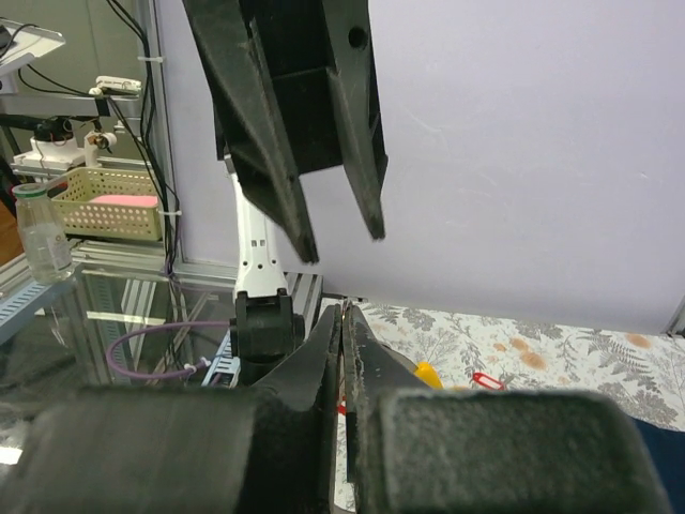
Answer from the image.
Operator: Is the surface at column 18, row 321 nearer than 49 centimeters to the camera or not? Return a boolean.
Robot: false
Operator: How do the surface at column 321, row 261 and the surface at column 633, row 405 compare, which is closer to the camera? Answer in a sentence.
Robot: From the camera's viewpoint, the closer of the surface at column 321, row 261 and the surface at column 633, row 405 is the surface at column 633, row 405.
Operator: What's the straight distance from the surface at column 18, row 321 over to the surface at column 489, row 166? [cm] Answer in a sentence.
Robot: Between the surface at column 18, row 321 and the surface at column 489, row 166, the distance is 80.7 centimeters.
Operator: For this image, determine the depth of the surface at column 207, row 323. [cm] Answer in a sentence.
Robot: Seen from the camera, the surface at column 207, row 323 lies at a depth of 69.4 centimeters.
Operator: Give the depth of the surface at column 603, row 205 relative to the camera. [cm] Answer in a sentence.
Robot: Judging by eye, the surface at column 603, row 205 is 73.6 centimeters from the camera.
